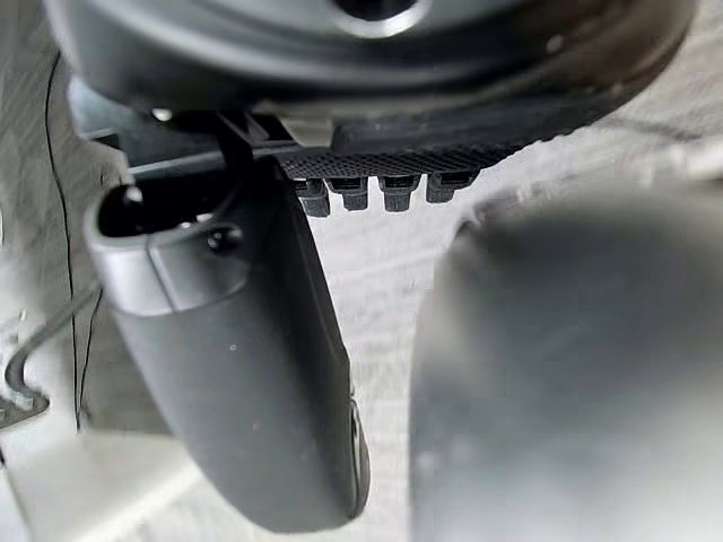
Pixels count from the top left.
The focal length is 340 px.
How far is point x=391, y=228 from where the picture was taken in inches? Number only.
27.3
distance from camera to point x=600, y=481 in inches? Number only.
5.2
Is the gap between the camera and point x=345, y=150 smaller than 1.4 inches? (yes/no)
No
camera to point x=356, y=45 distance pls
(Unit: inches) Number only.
1.6
